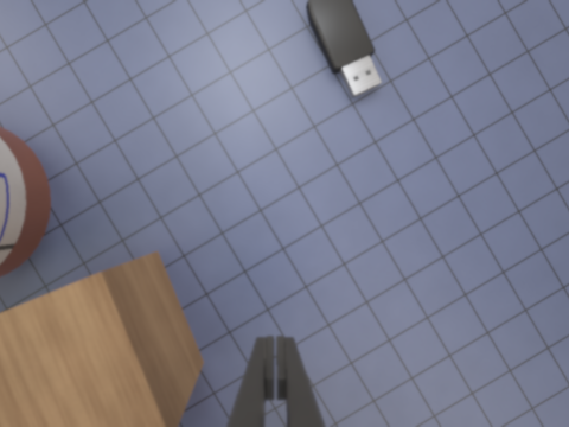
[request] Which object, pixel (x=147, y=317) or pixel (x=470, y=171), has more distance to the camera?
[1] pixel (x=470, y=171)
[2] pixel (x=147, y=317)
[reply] 1
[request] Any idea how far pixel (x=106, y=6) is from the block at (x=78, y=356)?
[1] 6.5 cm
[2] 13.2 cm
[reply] 2
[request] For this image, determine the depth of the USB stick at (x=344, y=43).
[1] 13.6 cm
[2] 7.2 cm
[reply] 1
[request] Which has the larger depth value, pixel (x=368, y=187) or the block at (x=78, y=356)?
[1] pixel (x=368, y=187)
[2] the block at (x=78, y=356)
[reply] 1
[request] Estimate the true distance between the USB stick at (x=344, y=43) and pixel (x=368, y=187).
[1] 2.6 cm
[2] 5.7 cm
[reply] 2
